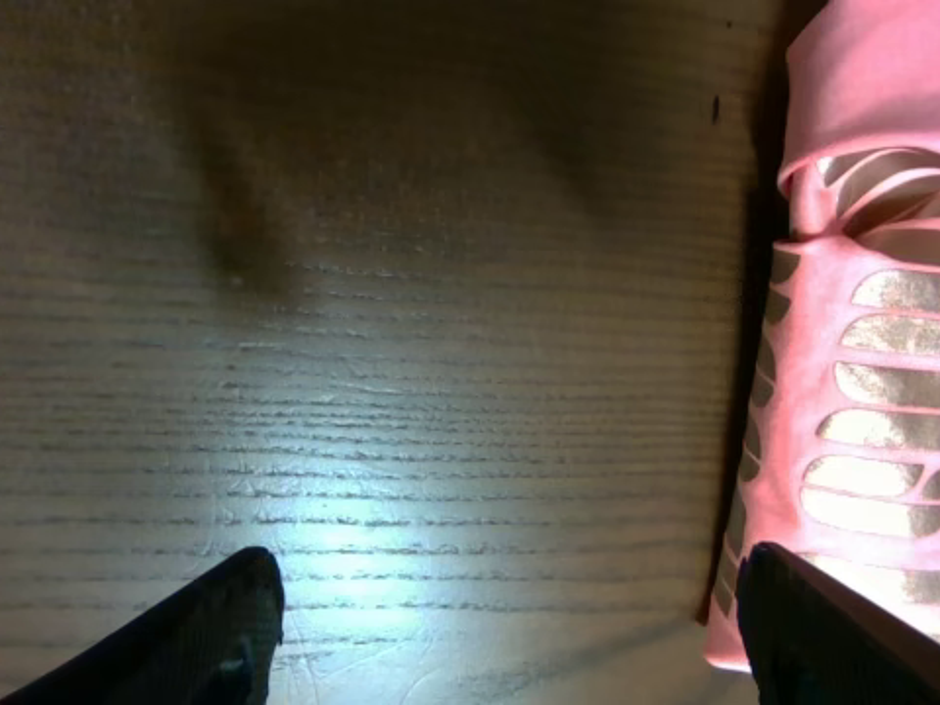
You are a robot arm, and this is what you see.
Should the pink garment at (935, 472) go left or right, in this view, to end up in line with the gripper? left
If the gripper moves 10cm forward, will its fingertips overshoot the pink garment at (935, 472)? Yes
